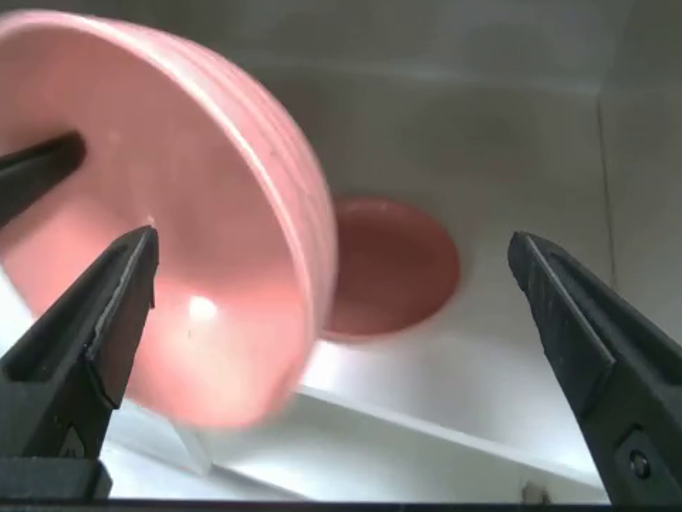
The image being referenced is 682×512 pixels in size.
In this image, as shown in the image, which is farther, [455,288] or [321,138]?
[321,138]

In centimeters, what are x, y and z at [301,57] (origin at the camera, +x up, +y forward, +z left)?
(28.8, 67.3, 5.9)

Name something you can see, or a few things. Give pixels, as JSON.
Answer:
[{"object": "bowl", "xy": [176, 256]}, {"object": "red dish", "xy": [390, 270]}]

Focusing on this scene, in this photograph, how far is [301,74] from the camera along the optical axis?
0.680 meters

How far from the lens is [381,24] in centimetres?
62.4

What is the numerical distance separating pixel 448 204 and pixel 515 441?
0.860 ft

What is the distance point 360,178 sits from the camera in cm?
55.2

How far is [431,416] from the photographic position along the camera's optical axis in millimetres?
334

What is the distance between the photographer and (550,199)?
511mm

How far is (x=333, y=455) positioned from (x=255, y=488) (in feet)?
0.338

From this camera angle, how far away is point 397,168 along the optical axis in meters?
0.562

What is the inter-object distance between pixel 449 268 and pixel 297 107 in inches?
13.89

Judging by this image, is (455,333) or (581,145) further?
(581,145)

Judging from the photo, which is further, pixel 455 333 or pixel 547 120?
pixel 547 120

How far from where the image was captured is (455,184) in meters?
0.535

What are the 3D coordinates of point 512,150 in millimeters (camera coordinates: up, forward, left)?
(127, 576, -203)

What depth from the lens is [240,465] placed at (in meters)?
0.575

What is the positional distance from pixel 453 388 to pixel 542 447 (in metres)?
0.066
